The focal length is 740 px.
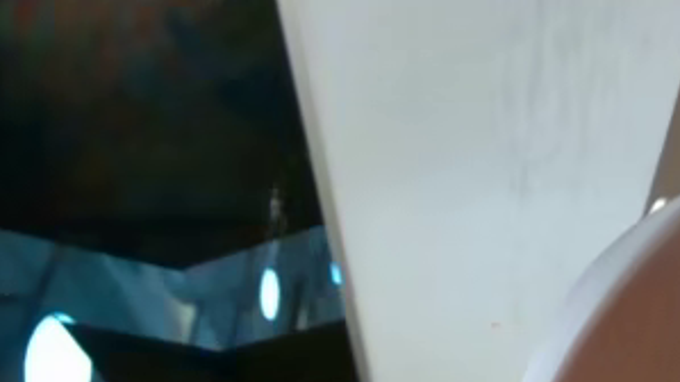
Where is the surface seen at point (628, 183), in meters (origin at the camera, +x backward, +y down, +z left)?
(-0.765, -0.010, -0.314)

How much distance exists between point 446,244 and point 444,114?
200mm

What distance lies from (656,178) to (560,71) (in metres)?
0.18

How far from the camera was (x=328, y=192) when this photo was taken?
2.775ft

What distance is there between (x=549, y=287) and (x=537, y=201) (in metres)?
0.17

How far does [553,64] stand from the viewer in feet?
2.21

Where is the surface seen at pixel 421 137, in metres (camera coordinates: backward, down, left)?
(-0.763, -0.054, -0.087)

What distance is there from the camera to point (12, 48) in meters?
0.95

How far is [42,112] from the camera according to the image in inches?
39.97

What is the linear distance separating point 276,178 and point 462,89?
1.293 feet

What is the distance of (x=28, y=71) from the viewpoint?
38.20 inches

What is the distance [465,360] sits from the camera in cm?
106.4

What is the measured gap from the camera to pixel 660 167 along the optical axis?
2.389ft

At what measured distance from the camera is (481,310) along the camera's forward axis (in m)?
0.97

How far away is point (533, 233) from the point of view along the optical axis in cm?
84.3

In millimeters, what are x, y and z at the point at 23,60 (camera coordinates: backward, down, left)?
(-956, -146, 354)
